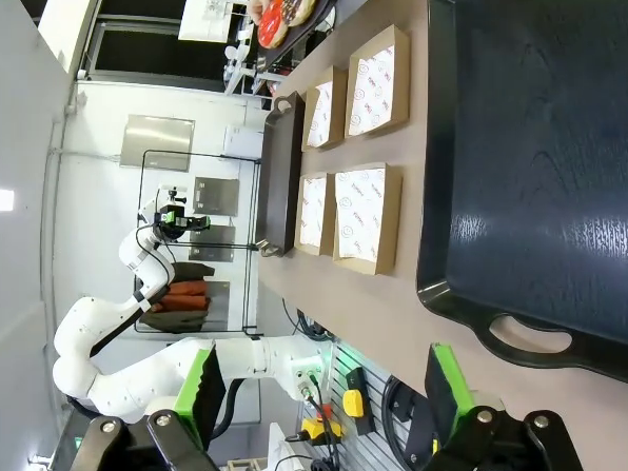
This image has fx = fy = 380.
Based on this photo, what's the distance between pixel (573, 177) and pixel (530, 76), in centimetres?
Approximately 10.5 cm.
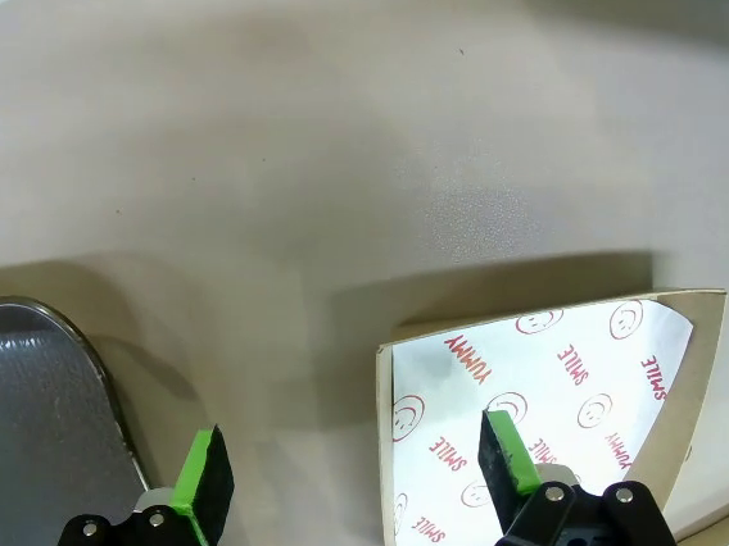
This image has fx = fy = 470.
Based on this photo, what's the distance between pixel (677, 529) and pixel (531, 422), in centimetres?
Approximately 18.2 cm.
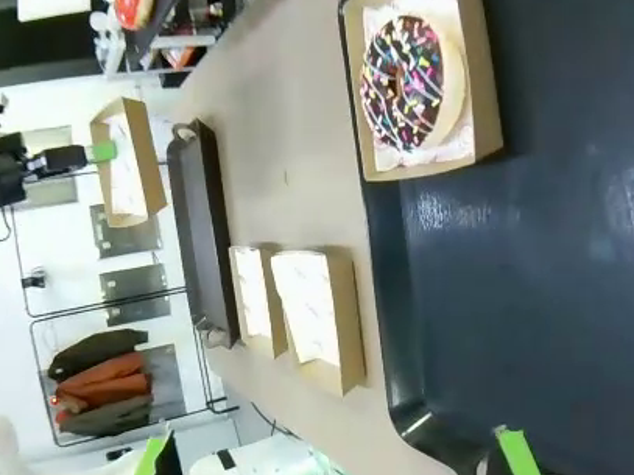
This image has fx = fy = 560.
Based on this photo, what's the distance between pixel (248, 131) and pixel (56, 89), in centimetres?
Approximately 397.0 cm.
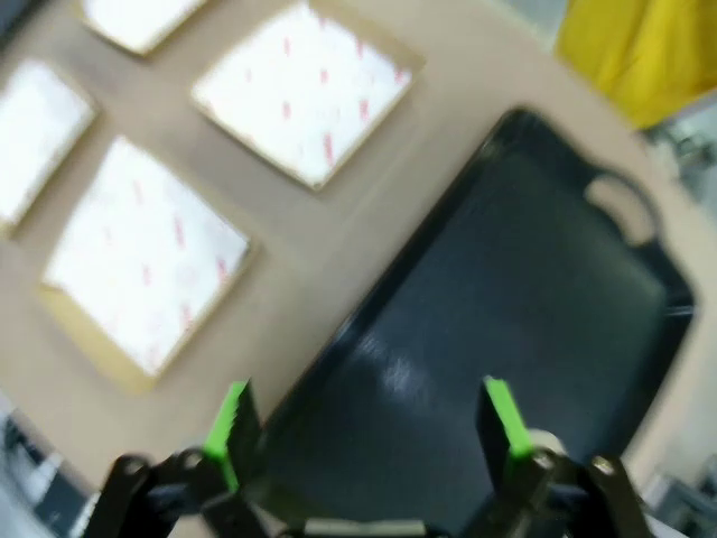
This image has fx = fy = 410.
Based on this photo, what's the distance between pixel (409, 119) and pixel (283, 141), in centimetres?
Approximately 10.4 cm.
